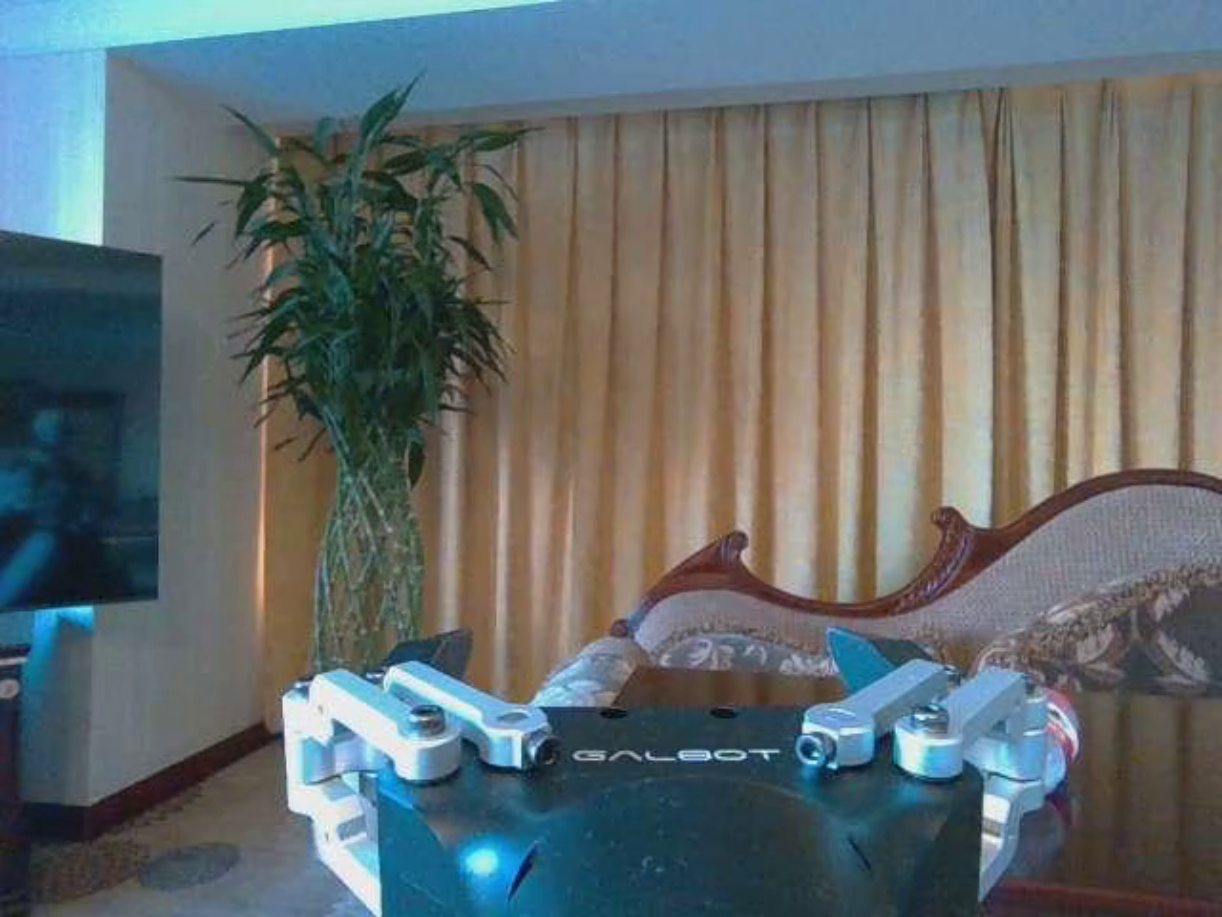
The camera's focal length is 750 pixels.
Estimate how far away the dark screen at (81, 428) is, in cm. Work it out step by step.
Physical size ≈ 94.5 cm
Edges: (81, 243), (81, 604)
Size in pixels = 604 − 243 = 361 px
Distance = focal length × physical size / size in pixels = 750 × 94.5 / 361 = 196.3 cm
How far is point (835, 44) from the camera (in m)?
2.15
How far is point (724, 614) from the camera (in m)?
2.01
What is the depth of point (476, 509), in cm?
280.4
